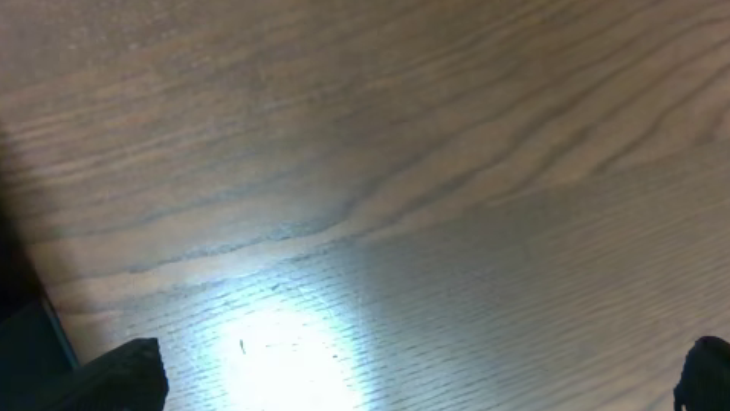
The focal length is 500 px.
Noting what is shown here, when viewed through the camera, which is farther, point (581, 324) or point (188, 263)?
point (581, 324)

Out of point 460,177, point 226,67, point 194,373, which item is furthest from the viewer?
point 194,373

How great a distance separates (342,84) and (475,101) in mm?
73

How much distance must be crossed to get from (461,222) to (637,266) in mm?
118

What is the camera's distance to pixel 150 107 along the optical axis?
10.37 inches

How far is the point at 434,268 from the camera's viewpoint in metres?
0.29

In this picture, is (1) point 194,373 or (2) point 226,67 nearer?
(2) point 226,67

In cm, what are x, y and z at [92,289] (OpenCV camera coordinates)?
(-15.2, 4.7, 28.6)

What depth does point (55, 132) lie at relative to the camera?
0.867 feet

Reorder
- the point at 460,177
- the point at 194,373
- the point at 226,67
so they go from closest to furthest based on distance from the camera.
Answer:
the point at 226,67, the point at 460,177, the point at 194,373

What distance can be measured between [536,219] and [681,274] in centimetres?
10.7

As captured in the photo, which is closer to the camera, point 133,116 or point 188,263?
point 133,116

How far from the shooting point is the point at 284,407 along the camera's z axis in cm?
31.1

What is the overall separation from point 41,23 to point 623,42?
0.994ft

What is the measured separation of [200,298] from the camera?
291mm

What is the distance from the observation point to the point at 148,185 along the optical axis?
274 mm

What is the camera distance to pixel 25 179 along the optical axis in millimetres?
270

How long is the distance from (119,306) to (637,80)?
32.1 centimetres

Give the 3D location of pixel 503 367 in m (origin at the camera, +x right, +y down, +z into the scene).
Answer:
(0.089, 0.103, 0.312)

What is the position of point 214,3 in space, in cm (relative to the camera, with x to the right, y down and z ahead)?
(-7.5, -10.1, 25.2)

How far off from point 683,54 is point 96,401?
31.5cm

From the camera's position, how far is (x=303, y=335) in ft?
0.98

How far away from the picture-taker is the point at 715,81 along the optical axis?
0.896ft
